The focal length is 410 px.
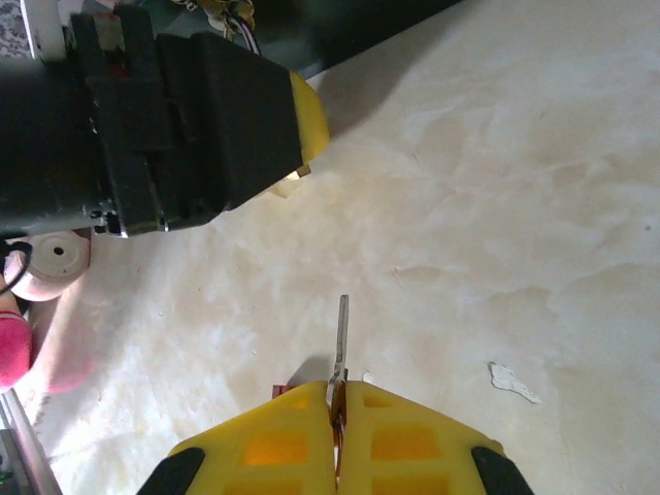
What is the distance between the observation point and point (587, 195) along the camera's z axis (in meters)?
0.12

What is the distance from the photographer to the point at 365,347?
0.16 meters

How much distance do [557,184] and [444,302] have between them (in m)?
0.05

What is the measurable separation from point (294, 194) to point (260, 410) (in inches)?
5.84

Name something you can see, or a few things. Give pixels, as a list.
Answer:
- key (341, 339)

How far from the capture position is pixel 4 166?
11.1cm

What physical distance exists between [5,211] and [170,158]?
4.8 centimetres

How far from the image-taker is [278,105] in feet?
0.49

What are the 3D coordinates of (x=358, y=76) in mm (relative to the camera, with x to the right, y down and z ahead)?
(14, -86, 197)

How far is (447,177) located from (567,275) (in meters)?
0.06

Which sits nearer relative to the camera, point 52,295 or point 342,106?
point 342,106

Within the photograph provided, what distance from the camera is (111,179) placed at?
0.346 feet

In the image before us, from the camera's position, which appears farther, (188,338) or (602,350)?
(188,338)

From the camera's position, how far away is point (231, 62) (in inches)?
5.34

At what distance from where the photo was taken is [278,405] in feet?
0.26

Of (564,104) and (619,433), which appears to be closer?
(619,433)

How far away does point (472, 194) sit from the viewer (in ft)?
0.48

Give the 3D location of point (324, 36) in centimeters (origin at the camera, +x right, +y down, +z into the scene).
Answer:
(-0.3, -10.7, 20.0)
